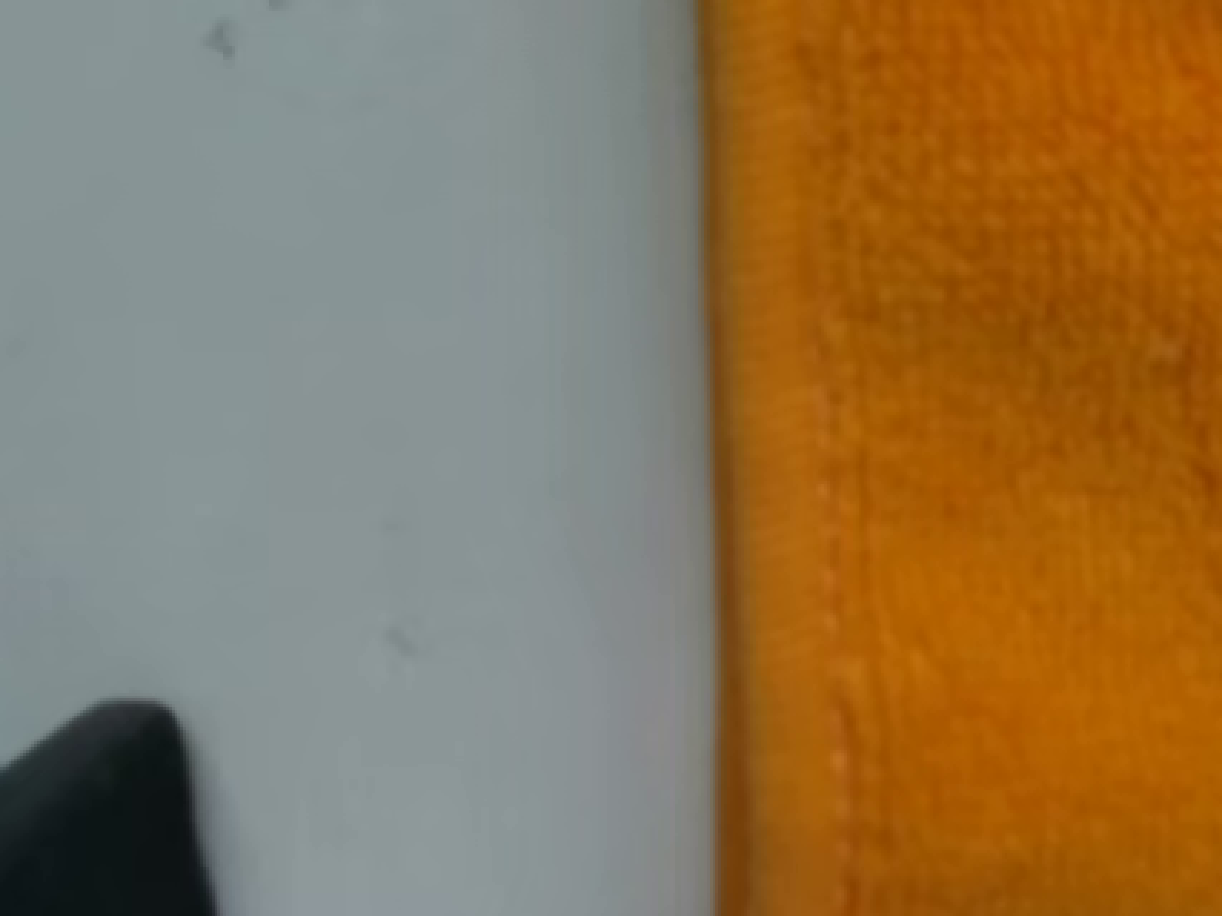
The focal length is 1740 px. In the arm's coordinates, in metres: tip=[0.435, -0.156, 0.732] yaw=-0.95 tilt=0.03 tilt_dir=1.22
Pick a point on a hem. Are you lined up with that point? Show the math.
Hem: at (765, 450)
Where the gripper would land: (861, 711)
Gap right in the picture: about -0.007 m
Gap up in the picture: about 0.023 m
Picture right, in the arm's axes = (cos(yaw), sin(yaw)) = (cos(-0.95), sin(-0.95)) = (0.582, -0.813)
Picture up, in the arm's axes = (-sin(yaw), cos(yaw)) = (0.813, 0.582)
Move = gap right * picture right + gap up * picture up = -0.007 * (0.582, -0.813) + 0.023 * (0.813, 0.582) = (0.015, 0.019) m
Target = tip + move = (0.435, -0.156) + (0.015, 0.019) = (0.450, -0.137) m
Length of the move = sqrt(0.015^2 + 0.019^2) = 0.024 m
Lined up (within 0.02 m)? 0.024 >= 0.02, so no
